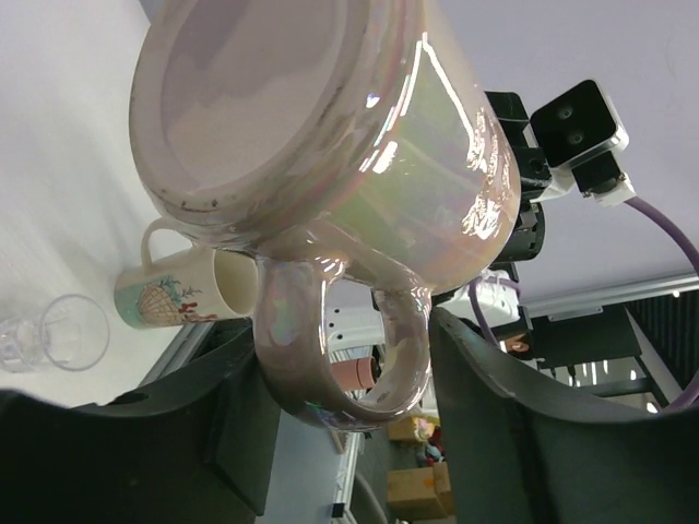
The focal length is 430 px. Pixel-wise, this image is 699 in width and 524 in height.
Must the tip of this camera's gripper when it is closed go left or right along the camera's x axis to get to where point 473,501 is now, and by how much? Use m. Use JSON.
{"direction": "right", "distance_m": 0.023}

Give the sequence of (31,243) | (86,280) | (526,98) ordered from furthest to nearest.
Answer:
(526,98), (86,280), (31,243)

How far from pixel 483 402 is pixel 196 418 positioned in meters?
0.050

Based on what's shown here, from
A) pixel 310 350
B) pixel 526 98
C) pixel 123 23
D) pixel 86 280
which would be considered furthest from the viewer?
pixel 526 98

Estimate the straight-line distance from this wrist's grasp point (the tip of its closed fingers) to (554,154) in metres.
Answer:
0.177

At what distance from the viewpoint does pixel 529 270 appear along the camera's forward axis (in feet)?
2.886

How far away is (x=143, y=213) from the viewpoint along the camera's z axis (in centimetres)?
54.4

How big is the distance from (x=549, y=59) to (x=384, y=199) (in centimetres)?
70.2

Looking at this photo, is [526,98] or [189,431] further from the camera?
[526,98]

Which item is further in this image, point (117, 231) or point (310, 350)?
point (117, 231)

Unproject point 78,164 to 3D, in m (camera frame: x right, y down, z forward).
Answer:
(-0.305, -0.108, 0.465)

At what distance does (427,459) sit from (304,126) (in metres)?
4.838

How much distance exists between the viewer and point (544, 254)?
0.854 m

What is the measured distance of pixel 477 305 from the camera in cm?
45.6

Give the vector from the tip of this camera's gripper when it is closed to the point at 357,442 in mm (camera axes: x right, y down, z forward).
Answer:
(5, 427, 905)

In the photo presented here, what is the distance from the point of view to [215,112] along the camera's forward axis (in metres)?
0.086

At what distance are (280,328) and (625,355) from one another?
105.7cm

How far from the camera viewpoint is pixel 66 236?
1.419ft

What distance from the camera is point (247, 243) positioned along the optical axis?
8.7cm

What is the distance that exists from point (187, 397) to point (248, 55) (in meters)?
0.066

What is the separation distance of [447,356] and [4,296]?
41.3 centimetres

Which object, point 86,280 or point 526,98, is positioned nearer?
point 86,280

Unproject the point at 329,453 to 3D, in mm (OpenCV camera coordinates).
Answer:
(-56, 415, 923)

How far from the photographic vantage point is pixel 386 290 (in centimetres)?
12.4

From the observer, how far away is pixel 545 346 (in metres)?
0.961

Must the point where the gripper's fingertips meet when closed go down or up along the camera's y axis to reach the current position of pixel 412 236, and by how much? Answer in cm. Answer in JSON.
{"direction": "up", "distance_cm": 2.5}

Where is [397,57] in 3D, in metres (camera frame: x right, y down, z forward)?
(0.007, -0.034, 0.071)
